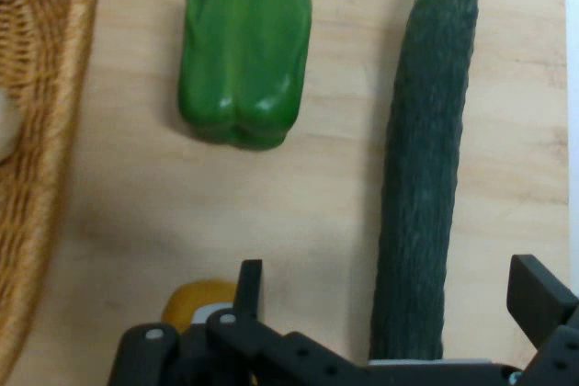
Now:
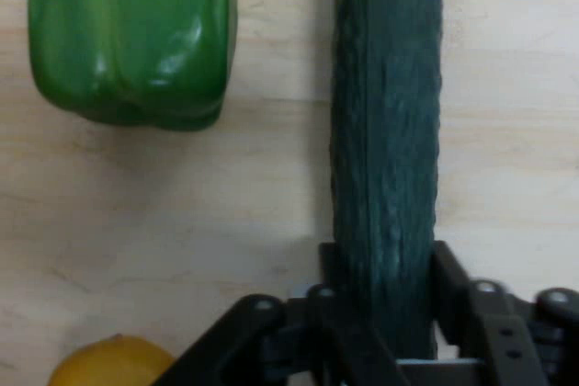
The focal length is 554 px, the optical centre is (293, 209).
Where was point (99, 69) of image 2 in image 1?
[223, 102]
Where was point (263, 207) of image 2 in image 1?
[308, 206]
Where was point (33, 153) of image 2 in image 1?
[152, 157]
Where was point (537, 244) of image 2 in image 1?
[493, 246]
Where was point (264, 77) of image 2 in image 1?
[312, 120]
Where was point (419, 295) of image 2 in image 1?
[416, 262]
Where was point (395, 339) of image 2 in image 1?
[400, 289]
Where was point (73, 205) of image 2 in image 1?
[178, 195]
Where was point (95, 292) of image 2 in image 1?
[189, 255]
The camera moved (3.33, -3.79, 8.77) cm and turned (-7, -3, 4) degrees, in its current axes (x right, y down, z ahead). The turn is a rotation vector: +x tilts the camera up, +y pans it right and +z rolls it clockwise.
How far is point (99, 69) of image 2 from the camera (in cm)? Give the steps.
Match in image 1: (223, 102)
Lens distortion: small
Without the rotation = (223, 102) rotated by (7, 3, -4) degrees = (241, 35)
Shift in x = 241 - 99 = 142 px
Pixels from centre = 241 - 293 = -52 px
Depth = (focal length * move right - pixels from centre * move ahead) / shift = (554 * 3.33 - (-52) * 8.77) / 142 = (1844.82 - (-456.04)) / 142 = 2300.86 / 142 = 16.2 cm
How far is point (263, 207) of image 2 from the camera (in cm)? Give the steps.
Match in image 1: (308, 206)
Lens distortion: small
Without the rotation = (308, 206) rotated by (7, 3, -4) degrees = (335, 136)
Shift in x = 335 - 263 = 72 px
Pixels from centre = 335 - 293 = 42 px
Depth = (focal length * move right - pixels from centre * move ahead) / shift = (554 * 3.33 - 42 * 8.77) / 72 = (1844.82 - 368.34) / 72 = 1476.48 / 72 = 20.5 cm
